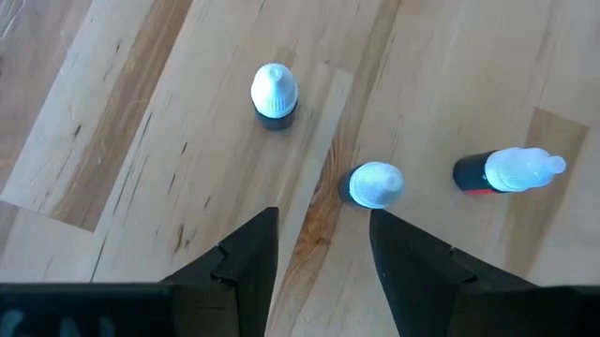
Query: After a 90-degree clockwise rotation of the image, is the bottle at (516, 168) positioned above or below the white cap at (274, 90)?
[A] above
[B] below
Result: B
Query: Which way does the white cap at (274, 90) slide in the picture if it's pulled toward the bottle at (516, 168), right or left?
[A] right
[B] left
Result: A
